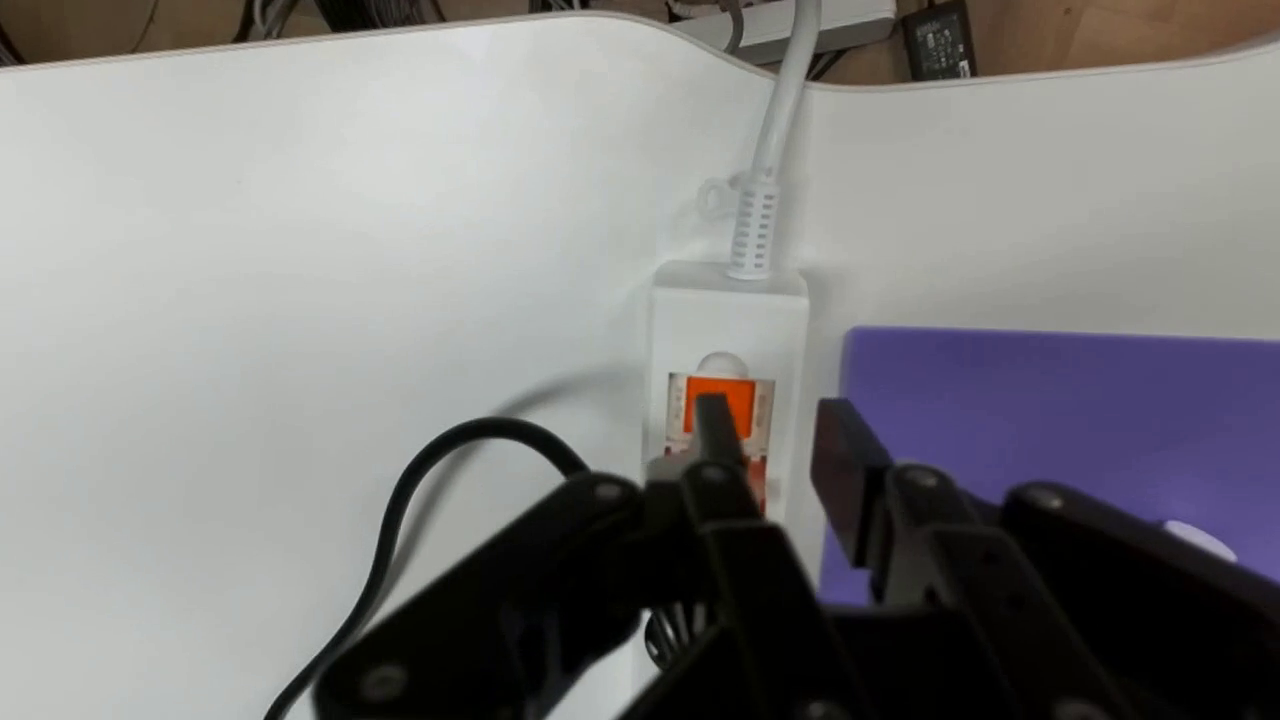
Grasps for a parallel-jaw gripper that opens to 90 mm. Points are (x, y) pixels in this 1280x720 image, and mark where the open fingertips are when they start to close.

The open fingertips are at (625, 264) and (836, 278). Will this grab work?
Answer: Yes

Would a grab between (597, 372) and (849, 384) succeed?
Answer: Yes

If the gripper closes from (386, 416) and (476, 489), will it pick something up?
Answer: Yes

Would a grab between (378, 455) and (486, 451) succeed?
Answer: No

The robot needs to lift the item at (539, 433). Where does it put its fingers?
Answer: [[372, 462], [439, 528]]

